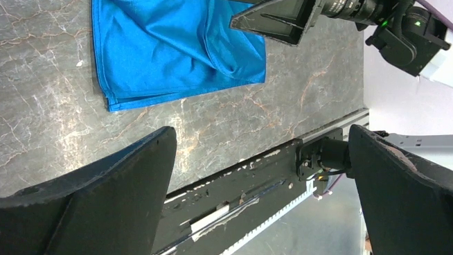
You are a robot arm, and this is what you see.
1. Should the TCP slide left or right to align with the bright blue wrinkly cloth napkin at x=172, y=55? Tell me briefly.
Going by the photo, left.
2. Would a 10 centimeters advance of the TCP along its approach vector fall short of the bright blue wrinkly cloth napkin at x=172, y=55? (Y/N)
Y
